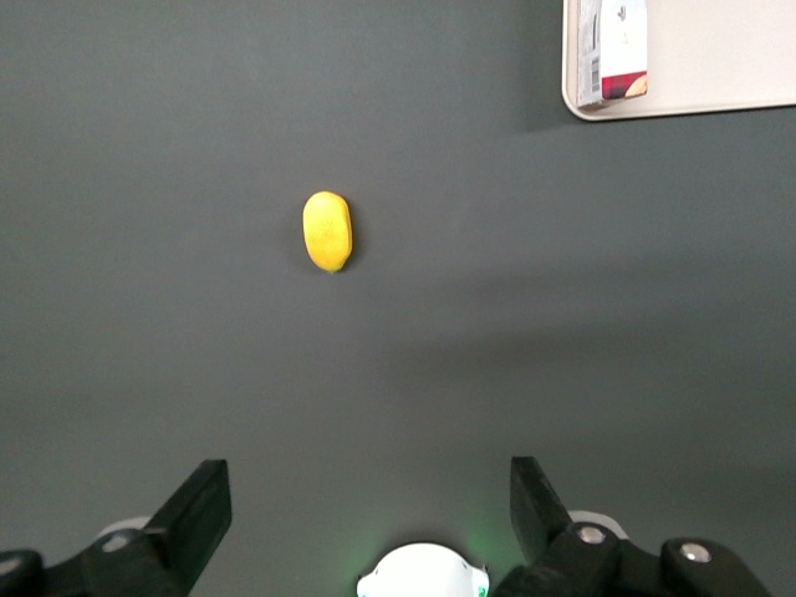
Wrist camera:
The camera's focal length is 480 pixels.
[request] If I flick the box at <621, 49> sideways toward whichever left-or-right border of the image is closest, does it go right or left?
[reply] Right.
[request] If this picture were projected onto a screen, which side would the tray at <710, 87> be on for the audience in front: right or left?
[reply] Right.
